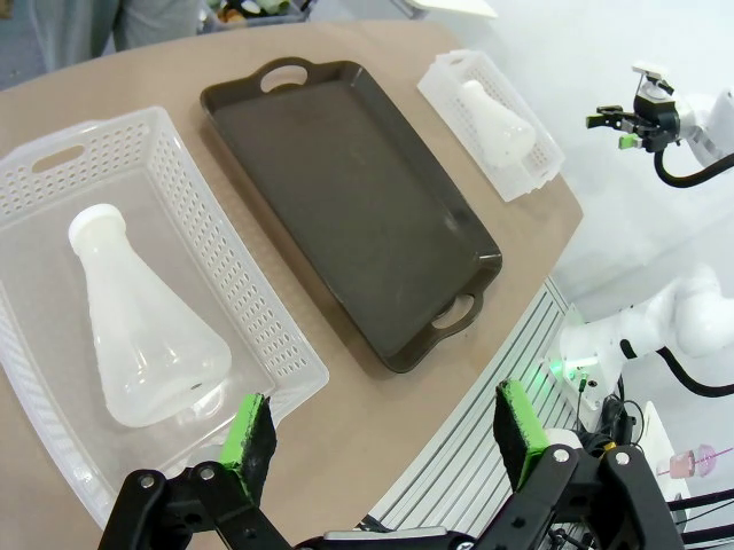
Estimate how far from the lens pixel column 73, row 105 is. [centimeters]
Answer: Roughly 34.3 centimeters.
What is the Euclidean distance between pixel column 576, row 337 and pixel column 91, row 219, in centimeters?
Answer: Roughly 89.9 centimeters in a straight line.
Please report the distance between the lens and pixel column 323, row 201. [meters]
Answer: It's about 0.477 meters away.
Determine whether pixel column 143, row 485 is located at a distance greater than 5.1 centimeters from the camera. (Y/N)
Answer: Y.
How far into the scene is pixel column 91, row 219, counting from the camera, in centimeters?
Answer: 27.6 centimeters from the camera.
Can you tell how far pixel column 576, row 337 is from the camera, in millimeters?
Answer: Pixel column 576, row 337 sits about 835 millimeters away.
